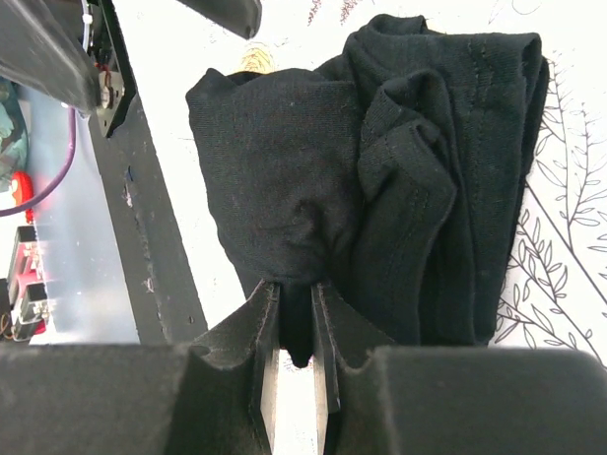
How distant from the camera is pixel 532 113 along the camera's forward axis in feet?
0.341

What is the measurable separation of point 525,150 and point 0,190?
0.849m

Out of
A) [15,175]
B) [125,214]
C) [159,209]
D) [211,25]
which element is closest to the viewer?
[211,25]

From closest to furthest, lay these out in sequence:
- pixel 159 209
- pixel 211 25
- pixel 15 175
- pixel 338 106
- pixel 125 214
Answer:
pixel 338 106, pixel 211 25, pixel 159 209, pixel 125 214, pixel 15 175

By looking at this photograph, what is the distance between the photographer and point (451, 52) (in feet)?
0.356

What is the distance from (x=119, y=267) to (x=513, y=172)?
34.8cm

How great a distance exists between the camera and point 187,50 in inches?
9.48

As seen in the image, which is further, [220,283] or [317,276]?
[220,283]

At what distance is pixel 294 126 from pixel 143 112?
0.228 metres

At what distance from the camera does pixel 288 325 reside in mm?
127

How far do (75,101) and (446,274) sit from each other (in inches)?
4.38

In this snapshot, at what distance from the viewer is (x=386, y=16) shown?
13.2cm

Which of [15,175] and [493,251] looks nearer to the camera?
[493,251]

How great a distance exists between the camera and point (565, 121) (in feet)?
0.333

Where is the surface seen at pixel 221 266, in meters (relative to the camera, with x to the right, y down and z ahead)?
(-0.049, 0.023, 0.229)

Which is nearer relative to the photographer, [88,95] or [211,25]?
[88,95]

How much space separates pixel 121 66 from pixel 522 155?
1.040 ft

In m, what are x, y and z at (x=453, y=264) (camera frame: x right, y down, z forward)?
(0.044, 0.011, 0.113)

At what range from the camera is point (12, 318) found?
2.613 feet

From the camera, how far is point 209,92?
0.404ft

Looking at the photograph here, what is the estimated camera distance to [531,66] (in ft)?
0.331

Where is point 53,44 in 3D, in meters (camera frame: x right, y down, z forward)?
(-0.057, -0.042, 0.088)

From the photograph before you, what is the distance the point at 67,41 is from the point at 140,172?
0.234 m
